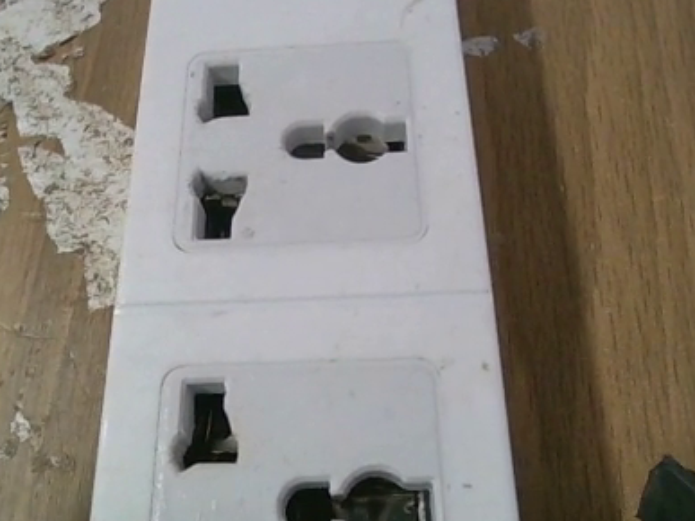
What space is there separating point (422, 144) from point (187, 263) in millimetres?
36

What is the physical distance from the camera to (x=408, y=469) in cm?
8.0

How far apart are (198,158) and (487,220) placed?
55mm

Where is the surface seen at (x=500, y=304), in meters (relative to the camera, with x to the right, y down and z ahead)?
(0.026, 0.007, 0.120)

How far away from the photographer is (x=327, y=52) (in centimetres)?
10.6

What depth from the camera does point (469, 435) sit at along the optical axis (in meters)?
0.081

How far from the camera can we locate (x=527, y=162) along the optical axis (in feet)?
0.434

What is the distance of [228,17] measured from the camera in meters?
0.110

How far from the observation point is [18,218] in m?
0.131

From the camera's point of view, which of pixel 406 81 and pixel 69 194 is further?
pixel 69 194

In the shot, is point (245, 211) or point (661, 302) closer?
point (245, 211)

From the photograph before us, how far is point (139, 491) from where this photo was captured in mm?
79

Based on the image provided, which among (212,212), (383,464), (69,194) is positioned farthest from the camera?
(69,194)

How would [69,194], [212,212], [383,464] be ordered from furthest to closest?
[69,194]
[212,212]
[383,464]

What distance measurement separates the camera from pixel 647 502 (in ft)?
0.309

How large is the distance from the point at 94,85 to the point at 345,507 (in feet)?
0.345

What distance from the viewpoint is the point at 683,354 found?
116 millimetres

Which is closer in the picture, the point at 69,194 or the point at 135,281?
the point at 135,281

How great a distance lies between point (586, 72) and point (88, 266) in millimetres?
102

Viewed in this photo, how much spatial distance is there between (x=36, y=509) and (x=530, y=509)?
77mm

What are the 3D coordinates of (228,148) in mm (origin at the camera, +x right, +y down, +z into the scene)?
(-17, -16, 100)

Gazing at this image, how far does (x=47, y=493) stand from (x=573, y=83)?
0.395ft

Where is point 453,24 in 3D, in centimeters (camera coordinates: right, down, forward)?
(1.6, -3.6, 10.7)
